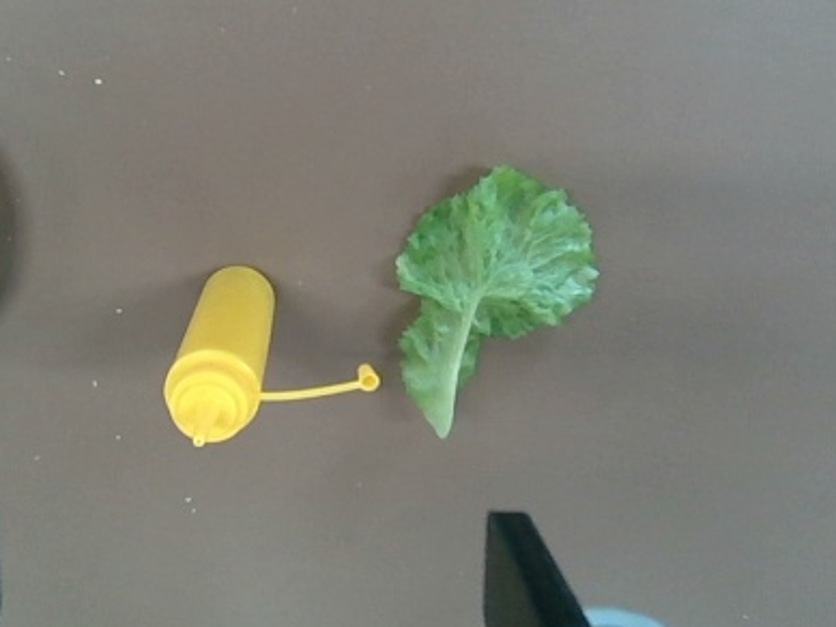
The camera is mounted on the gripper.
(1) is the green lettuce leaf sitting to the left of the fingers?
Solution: nope
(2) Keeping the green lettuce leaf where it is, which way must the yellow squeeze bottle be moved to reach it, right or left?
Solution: right
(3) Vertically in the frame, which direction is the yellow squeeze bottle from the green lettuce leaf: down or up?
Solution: down
